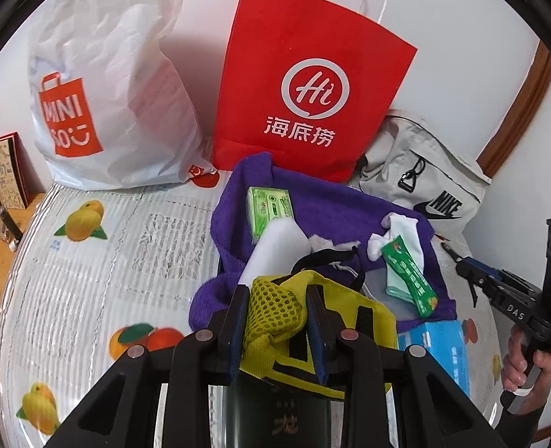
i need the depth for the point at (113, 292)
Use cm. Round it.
It's roughly 18 cm from the lens.
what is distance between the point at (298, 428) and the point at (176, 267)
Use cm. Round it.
Best guess: 19 cm.
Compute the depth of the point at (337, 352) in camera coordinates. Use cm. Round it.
The camera is 7 cm from the point at (337, 352).
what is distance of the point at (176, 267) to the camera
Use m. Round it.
Approximately 0.22 m.
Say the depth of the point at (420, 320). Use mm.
Maybe 235 mm.
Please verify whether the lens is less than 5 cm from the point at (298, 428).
no
